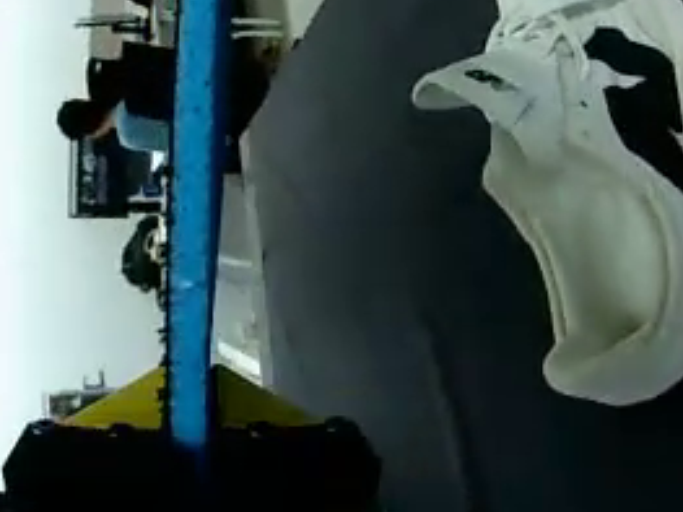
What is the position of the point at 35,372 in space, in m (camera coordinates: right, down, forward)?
(-1.698, 0.740, 2.760)

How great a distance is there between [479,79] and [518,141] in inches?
1.28

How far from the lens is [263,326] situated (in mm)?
1044

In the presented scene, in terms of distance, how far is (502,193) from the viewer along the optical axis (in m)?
0.27

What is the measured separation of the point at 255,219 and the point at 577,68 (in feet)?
2.92

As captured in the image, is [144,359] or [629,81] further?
[144,359]

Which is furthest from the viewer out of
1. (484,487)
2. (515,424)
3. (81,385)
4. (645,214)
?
(81,385)

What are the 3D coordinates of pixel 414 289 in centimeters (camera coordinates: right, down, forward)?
(7.4, 3.5, 55.3)

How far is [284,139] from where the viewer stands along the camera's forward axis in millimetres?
878

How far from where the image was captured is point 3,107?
9.375ft

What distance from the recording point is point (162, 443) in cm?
7.7

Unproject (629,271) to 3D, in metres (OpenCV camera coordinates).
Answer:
(0.139, 0.013, 0.237)

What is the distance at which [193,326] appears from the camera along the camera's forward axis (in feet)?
0.23

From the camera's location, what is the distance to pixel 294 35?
280.6cm

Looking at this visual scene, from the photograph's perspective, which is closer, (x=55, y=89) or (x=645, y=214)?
(x=645, y=214)

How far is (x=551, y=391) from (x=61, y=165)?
10.674ft

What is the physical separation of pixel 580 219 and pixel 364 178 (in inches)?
15.65

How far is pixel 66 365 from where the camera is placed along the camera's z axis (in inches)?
111.90

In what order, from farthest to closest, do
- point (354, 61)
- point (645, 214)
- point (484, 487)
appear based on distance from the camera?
point (354, 61)
point (484, 487)
point (645, 214)

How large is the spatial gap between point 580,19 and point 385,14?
34.2 cm

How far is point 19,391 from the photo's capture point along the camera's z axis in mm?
2702

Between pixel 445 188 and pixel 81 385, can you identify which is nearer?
pixel 445 188

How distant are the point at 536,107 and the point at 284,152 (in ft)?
2.30
